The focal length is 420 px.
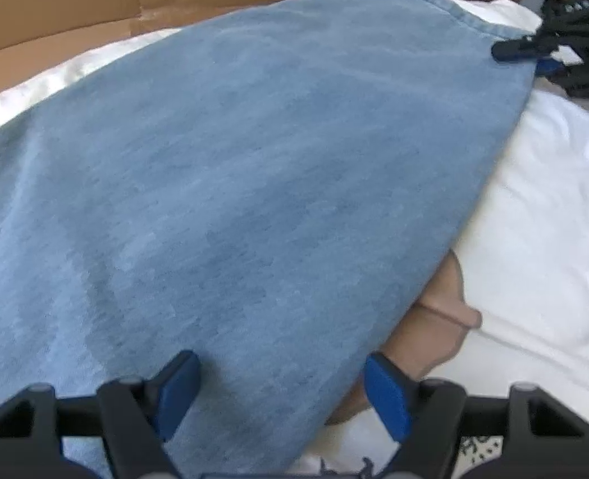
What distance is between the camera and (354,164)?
22.0 centimetres

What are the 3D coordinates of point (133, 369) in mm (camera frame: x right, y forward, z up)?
(-63, 150, -51)

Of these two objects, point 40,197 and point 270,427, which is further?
point 40,197

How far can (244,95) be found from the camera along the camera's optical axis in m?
0.245

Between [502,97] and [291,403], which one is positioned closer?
[291,403]

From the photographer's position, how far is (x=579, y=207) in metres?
0.240

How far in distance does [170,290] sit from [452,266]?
0.137m

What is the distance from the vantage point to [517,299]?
0.200 metres

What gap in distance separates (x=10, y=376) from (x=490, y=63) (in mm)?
377

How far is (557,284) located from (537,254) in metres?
0.021

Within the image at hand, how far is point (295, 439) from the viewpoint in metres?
0.146

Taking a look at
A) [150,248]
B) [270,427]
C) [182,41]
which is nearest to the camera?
[270,427]

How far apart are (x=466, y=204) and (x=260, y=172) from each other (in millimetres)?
112

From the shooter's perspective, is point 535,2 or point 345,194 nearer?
point 345,194

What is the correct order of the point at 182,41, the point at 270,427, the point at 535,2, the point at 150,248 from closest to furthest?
the point at 270,427, the point at 150,248, the point at 182,41, the point at 535,2

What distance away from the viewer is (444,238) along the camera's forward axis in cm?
20.0

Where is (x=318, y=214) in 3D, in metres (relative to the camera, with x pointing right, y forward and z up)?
(0.011, 0.199, 0.012)

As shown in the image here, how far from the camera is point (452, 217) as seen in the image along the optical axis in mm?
207

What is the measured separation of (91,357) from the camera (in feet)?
0.490

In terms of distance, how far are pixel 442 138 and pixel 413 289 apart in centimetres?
10.5

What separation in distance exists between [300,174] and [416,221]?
0.207 feet

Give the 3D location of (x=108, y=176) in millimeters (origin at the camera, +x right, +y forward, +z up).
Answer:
(-97, 201, 33)

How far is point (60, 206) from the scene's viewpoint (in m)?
0.187
